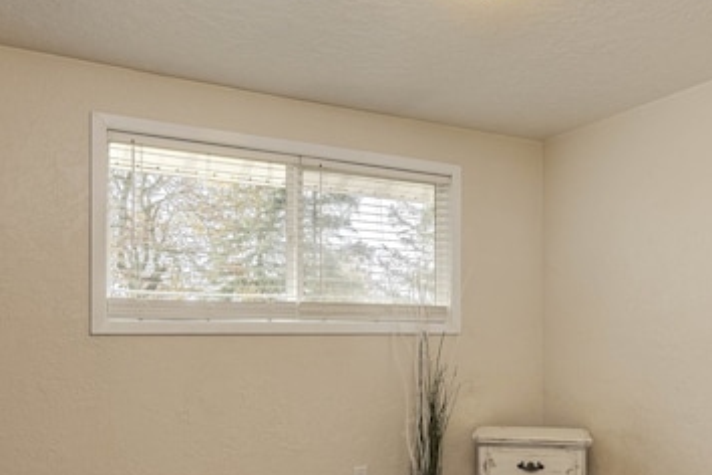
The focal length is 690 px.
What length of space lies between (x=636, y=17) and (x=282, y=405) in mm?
2447

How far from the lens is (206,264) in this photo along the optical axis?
3.60 metres

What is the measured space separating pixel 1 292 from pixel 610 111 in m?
3.12

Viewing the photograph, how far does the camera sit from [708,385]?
3105 millimetres

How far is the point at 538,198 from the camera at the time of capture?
14.4 feet

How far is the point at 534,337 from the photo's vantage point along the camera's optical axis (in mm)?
4274

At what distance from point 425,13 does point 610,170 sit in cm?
168

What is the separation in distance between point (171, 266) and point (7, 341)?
0.76 meters

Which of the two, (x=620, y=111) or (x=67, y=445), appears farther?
(x=620, y=111)

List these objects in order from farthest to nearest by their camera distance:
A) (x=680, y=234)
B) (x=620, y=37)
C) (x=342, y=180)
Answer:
(x=342, y=180) > (x=680, y=234) > (x=620, y=37)

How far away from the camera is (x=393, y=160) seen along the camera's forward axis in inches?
158

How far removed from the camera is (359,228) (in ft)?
13.0

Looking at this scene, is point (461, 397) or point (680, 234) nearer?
point (680, 234)

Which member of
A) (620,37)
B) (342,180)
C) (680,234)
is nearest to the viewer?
(620,37)

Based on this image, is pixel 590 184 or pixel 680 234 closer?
pixel 680 234

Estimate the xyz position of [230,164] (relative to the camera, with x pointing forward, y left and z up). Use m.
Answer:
(3.72, 0.62, 0.36)

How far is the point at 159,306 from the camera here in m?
3.48

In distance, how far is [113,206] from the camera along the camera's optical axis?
136 inches

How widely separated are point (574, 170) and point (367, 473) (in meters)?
2.16

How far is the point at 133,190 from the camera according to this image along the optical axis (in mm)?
3508

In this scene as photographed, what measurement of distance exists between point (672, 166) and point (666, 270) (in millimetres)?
536

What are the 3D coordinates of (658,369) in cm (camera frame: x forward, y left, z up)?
(340, -158, -68)

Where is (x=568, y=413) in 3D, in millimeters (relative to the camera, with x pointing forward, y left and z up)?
(4022, -1291, -1069)
